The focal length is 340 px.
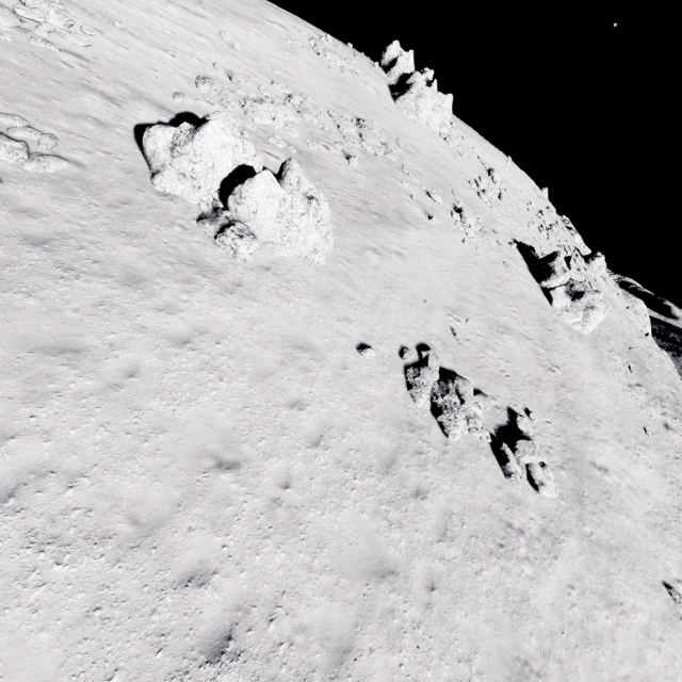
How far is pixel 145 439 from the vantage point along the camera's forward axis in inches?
267

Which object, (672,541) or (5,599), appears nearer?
(5,599)

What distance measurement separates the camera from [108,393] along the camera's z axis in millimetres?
6941

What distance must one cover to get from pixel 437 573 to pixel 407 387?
541 cm

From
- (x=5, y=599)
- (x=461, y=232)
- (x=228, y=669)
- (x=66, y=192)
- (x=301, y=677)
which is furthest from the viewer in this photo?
(x=461, y=232)

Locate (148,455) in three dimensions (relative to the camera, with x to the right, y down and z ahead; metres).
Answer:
(-3.75, 2.23, 6.64)

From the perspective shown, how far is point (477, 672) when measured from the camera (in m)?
7.29

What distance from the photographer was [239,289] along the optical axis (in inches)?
412

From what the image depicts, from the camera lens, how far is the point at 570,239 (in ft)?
171

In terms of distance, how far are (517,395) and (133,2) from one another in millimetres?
28620

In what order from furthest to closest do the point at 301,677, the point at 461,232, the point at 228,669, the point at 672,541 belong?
1. the point at 461,232
2. the point at 672,541
3. the point at 301,677
4. the point at 228,669

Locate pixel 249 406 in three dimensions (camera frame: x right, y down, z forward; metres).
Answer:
(-2.24, 1.61, 8.37)

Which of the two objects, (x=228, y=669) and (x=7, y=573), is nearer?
(x=7, y=573)

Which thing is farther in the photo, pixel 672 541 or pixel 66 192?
pixel 672 541

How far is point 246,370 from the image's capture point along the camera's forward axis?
8938 mm

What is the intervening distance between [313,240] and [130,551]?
10490 mm

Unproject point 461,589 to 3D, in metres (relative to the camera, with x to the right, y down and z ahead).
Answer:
(2.94, 6.05, 8.29)

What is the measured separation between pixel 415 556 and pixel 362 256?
11526 millimetres

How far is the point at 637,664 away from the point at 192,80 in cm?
2806

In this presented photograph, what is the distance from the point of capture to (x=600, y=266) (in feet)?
155

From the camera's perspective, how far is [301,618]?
6273 millimetres

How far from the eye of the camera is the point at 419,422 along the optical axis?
11094 millimetres

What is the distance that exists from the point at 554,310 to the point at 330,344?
69.6 ft
